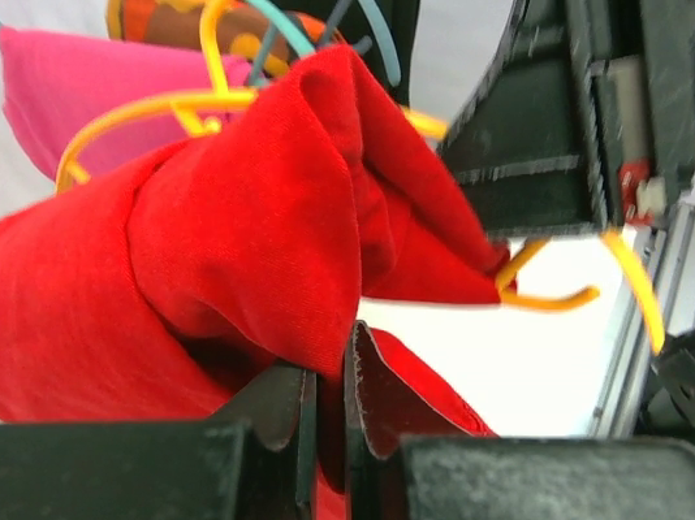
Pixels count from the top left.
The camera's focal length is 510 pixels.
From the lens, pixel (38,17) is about 59.2 cm away.
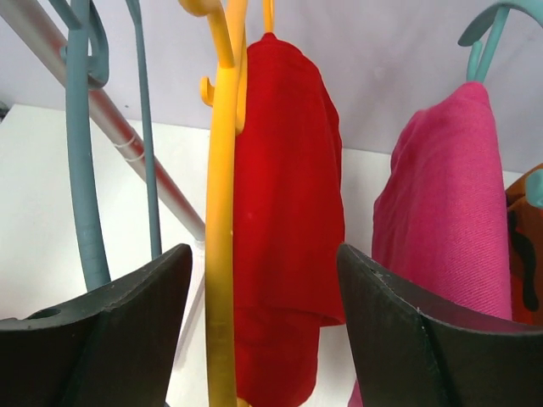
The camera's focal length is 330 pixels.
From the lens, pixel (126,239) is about 53.9 cm away.
